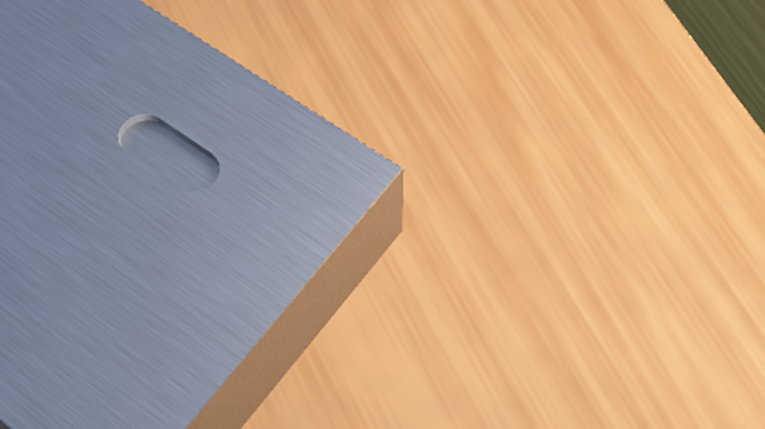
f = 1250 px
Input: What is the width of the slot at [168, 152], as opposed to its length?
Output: About 0.020 m
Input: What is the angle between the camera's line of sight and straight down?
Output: About 27 degrees
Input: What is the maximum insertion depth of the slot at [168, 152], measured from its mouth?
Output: About 0.005 m
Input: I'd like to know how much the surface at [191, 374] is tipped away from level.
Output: About 0 degrees
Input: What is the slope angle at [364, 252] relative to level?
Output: About 90 degrees
